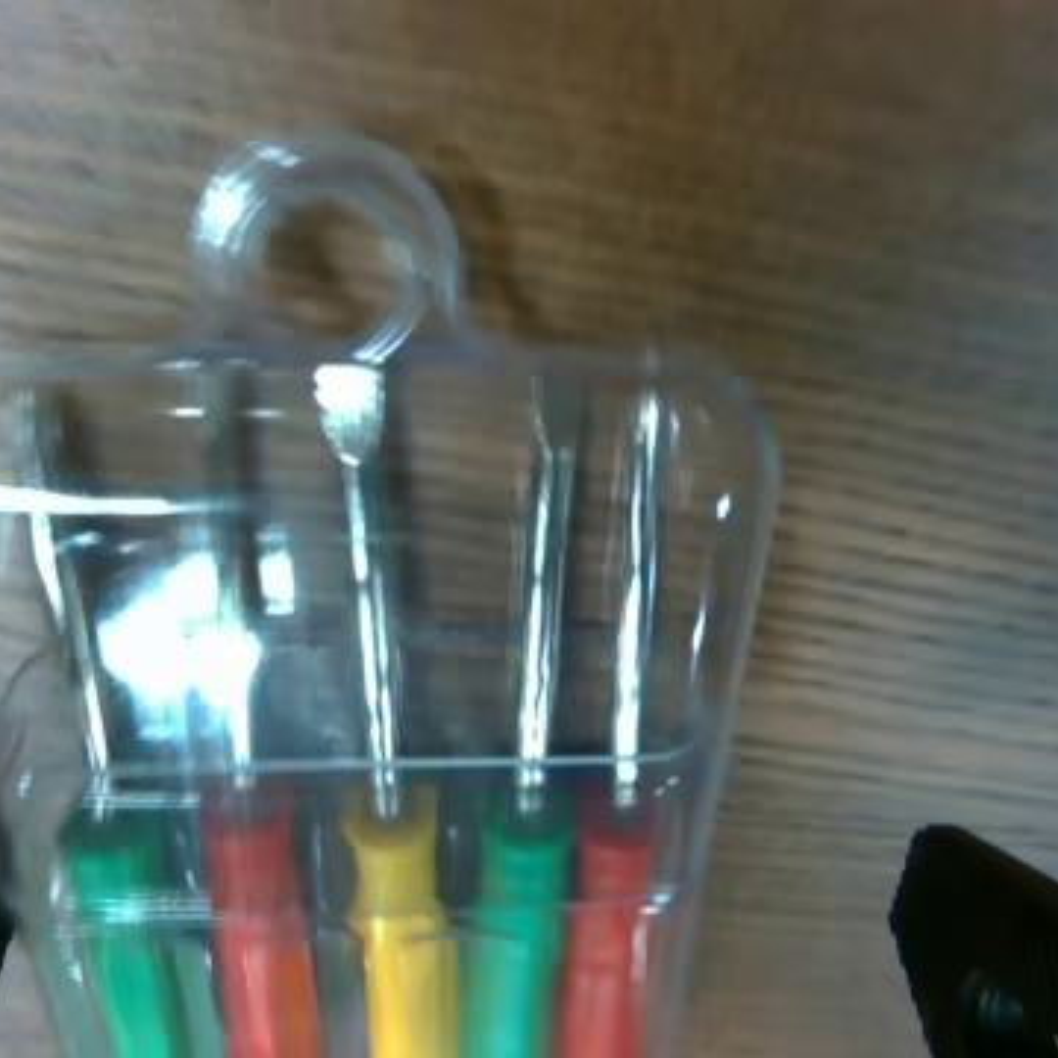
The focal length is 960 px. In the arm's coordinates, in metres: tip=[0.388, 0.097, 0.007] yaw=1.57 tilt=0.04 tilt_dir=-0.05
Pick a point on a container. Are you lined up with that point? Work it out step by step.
Container: pixel (336, 577)
Going straight down, the gripper lands at: (451, 753)
Gap right in the picture ≈ -0.012 m
Gap up in the picture ≈ 0.024 m
Picture right, in the arm's axes = (cos(yaw), sin(yaw)) = (cos(1.57), sin(1.57)) = (0.001, 1.000)
Picture up, in the arm's axes = (-sin(yaw), cos(yaw)) = (-1.000, 0.001)
Move = gap right * picture right + gap up * picture up = -0.012 * (0.001, 1.000) + 0.024 * (-1.000, 0.001) = (-0.024, -0.012) m
Target = tip + move = (0.388, 0.097) + (-0.024, -0.012) = (0.364, 0.085) m
Distance to move = sqrt((-0.024)^2 + (-0.012)^2) = 0.027 m
Lined up (within 0.02 m)? 0.027 >= 0.02, so no
